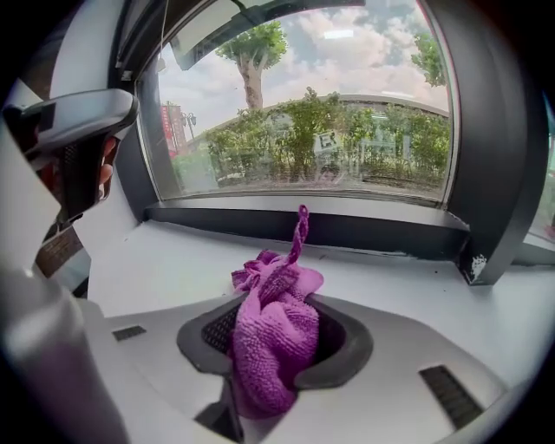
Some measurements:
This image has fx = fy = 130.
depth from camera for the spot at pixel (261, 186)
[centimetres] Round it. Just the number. 26
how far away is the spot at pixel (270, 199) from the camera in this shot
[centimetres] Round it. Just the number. 21
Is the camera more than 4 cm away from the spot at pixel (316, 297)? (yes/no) Yes.
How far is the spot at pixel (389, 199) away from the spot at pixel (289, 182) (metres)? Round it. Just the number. 0.17
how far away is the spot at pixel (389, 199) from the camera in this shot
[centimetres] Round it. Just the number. 16
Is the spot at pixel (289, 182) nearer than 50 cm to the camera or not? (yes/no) Yes.
